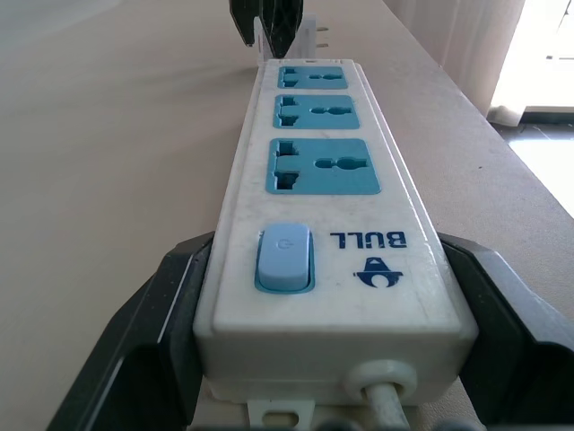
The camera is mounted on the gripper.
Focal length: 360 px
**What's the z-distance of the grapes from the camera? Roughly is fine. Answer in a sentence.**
I don't see any grapes in this image.

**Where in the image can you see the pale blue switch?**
(284, 257)

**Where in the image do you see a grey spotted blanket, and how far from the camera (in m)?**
No grey spotted blanket in view, so I can't say.

